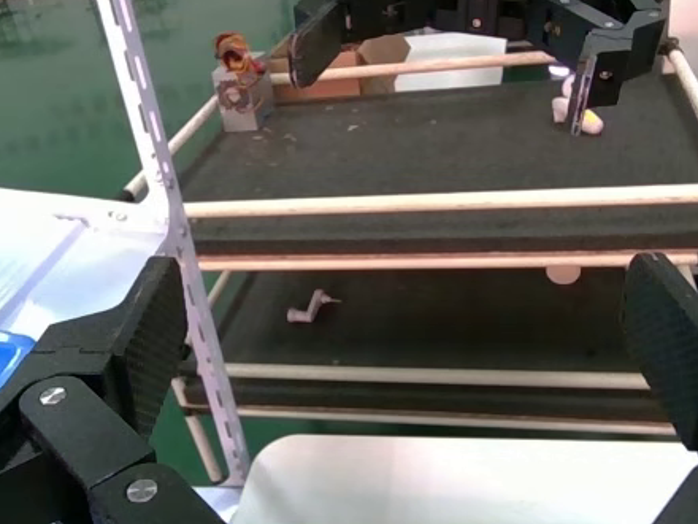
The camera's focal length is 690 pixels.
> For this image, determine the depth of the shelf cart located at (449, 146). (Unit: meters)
1.39 metres
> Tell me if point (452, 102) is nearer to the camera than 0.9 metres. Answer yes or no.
No
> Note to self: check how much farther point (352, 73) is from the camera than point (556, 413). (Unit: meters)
0.42 metres
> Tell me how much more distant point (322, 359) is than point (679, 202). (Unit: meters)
0.39 metres
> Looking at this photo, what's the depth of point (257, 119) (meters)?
1.66 metres
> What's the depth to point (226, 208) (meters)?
1.19 metres
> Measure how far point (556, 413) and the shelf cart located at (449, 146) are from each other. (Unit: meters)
0.56 metres
